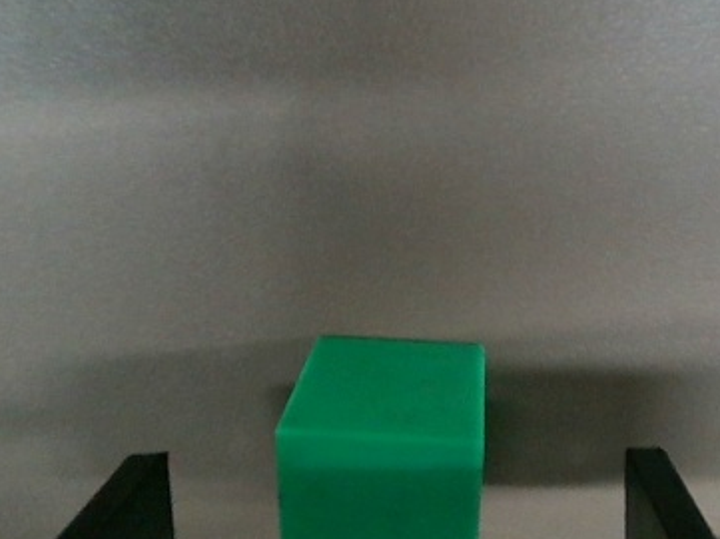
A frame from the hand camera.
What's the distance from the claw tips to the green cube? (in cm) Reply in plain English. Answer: Something like 3.5cm.
